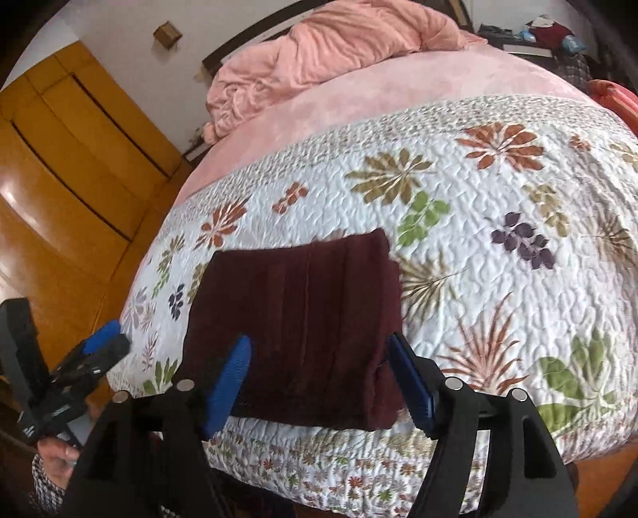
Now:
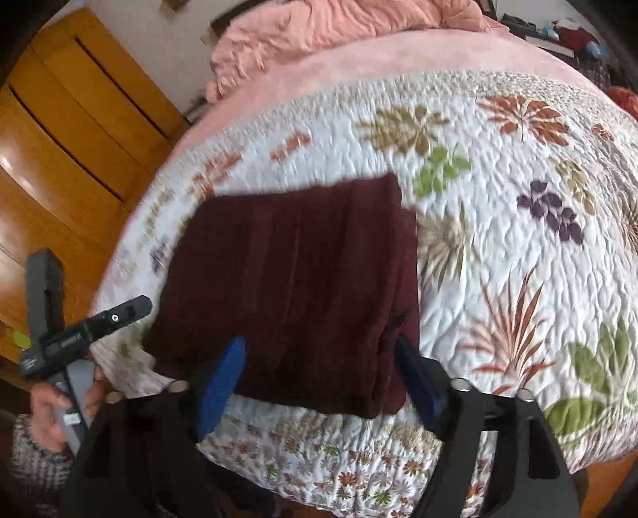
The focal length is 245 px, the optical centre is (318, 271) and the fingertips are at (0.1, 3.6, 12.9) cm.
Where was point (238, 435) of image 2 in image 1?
[263, 454]
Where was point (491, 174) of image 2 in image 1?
[468, 214]
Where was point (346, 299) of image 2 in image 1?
[347, 339]
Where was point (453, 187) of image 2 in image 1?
[433, 232]
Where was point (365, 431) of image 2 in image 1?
[368, 443]
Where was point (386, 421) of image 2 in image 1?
[384, 434]
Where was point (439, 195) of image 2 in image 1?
[421, 242]
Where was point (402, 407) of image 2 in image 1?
[395, 422]
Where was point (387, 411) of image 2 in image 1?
[384, 426]
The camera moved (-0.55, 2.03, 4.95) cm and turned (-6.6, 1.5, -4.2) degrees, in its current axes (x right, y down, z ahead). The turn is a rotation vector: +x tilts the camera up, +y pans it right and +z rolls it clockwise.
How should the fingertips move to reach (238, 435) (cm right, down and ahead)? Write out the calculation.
Match in image 1: (263, 454)
Lens distortion: too large to triangulate
Depth by eye: about 18.1 cm
Right of the camera: about -7.4 cm
Down from the camera: about 15.2 cm
Offset = (right, down, depth) - fingertips = (-7.4, 15.2, 18.1) - (0.1, 3.6, 12.9) = (-7.5, 11.6, 5.2) cm
Is that point where the fingertips would close? no
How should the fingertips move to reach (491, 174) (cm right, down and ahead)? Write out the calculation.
Match in image 1: (468, 214)
Lens distortion: too large to triangulate
Depth by eye: about 20.4 cm
Right of the camera: about 19.1 cm
Down from the camera: about -10.7 cm
Offset = (right, down, depth) - fingertips = (19.1, -10.7, 20.4) - (0.1, 3.6, 12.9) = (19.0, -14.3, 7.5) cm
Is that point where the fingertips would close? no
